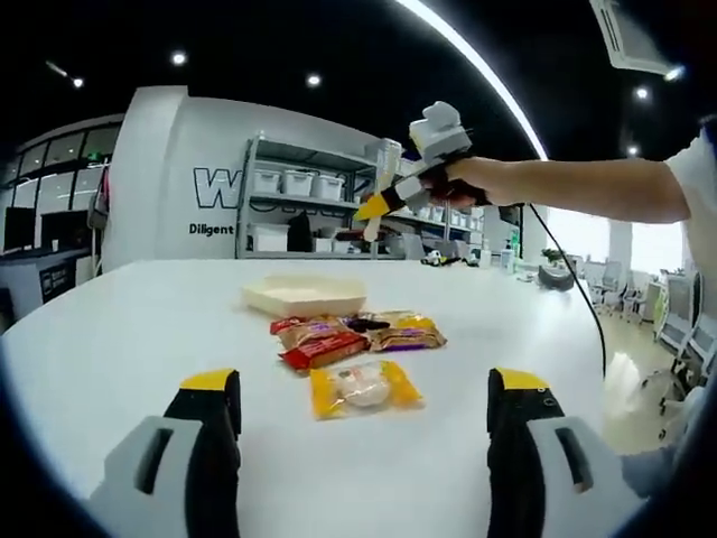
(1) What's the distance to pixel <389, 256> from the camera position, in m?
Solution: about 2.888 m
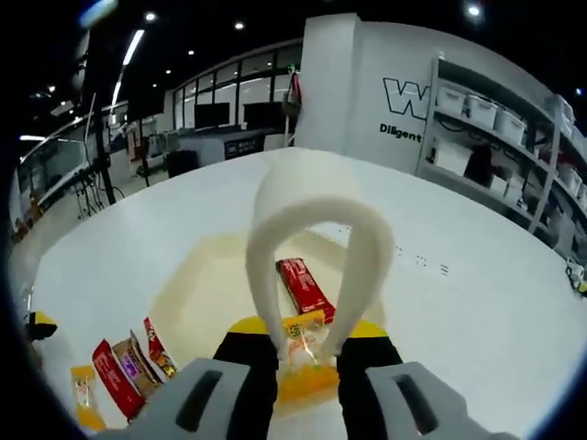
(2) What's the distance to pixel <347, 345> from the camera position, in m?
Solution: about 0.076 m
